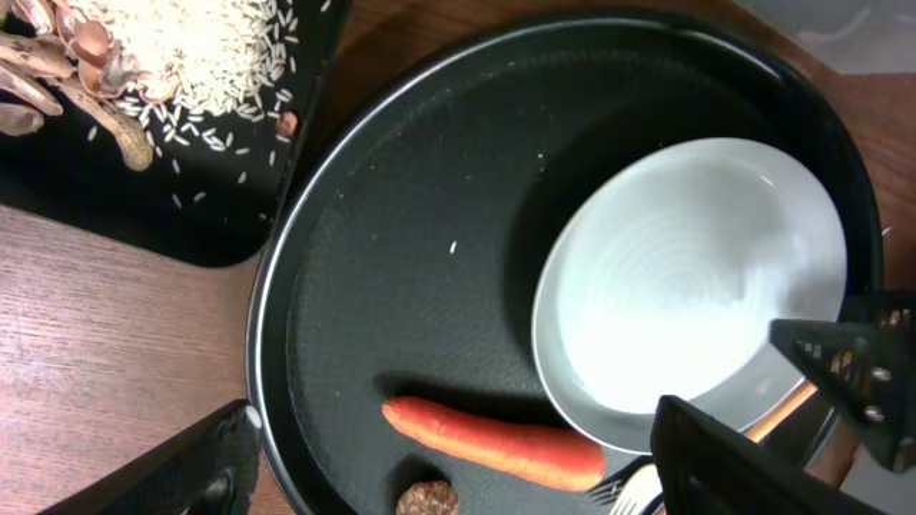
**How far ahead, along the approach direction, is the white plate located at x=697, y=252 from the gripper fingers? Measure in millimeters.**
170 mm.

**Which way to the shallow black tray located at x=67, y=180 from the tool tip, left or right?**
Left, that's it.

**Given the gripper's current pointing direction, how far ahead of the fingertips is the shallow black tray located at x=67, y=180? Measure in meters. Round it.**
I'd say 0.13 m.

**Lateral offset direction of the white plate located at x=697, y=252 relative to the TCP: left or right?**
Right for the white plate located at x=697, y=252.

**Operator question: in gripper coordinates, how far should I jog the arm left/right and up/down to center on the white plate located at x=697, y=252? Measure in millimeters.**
Move 137 mm to the right and 42 mm down.

